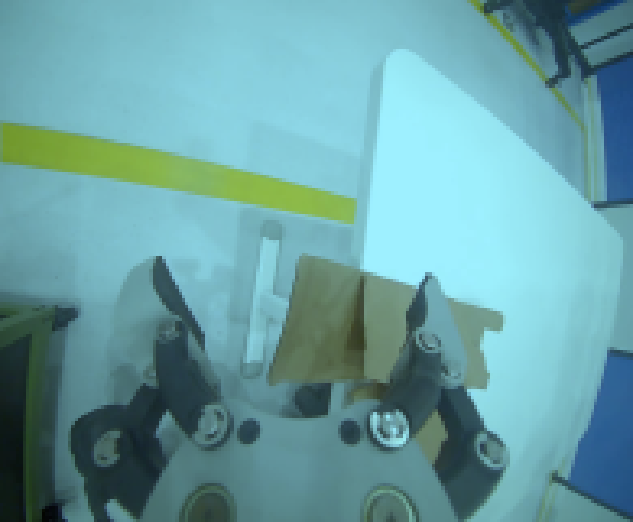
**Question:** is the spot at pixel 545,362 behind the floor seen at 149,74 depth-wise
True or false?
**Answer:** False

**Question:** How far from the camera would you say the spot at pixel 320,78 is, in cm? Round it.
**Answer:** Approximately 84 cm

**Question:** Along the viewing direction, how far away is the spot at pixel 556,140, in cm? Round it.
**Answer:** Approximately 179 cm

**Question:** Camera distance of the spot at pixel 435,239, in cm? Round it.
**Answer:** Approximately 19 cm

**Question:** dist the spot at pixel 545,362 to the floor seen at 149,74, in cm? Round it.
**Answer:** Approximately 109 cm

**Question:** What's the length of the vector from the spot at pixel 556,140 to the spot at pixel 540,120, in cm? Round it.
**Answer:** Approximately 34 cm

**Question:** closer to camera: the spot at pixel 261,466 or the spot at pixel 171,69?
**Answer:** The spot at pixel 261,466

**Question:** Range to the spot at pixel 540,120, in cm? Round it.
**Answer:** Approximately 165 cm

